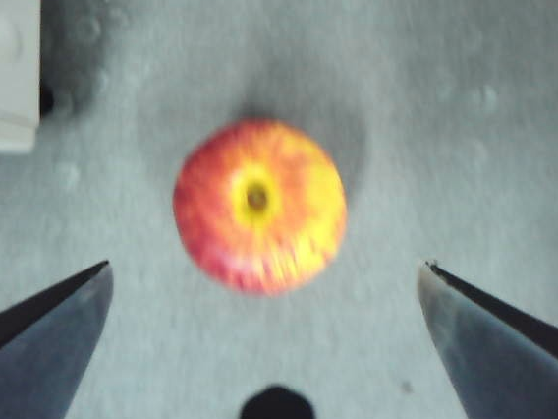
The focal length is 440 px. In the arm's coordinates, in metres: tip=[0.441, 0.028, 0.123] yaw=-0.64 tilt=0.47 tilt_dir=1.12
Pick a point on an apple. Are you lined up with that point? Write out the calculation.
Apple: pixel (259, 207)
Going straight down, the gripper lands at: (280, 261)
Gap right in the picture ≈ -0.008 m
Gap up in the picture ≈ 0.021 m
Picture right, in the arm's axes = (cos(yaw), sin(yaw)) = (cos(-0.64), sin(-0.64)) = (0.802, -0.597)
Picture up, in the arm's axes = (-sin(yaw), cos(yaw)) = (0.597, 0.802)
Move = gap right × picture right + gap up × picture up = -0.008 × (0.802, -0.597) + 0.021 × (0.597, 0.802) = (0.006, 0.022) m
New position = tip + move = (0.441, 0.028) + (0.006, 0.022) = (0.447, 0.050) m
Length of the move = √(0.006² + 0.022²) = 0.023 m
Lined up (within 0.02 m)? 0.023 ≥ 0.02, so no
